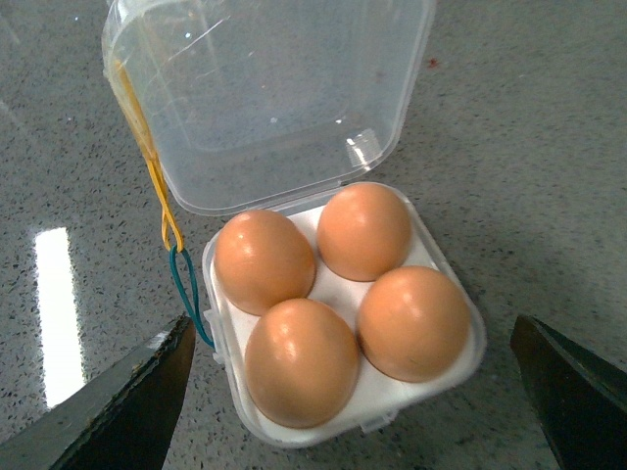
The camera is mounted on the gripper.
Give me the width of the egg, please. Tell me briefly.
About 4.2 centimeters across.
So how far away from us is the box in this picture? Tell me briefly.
Close to 13.8 centimeters.
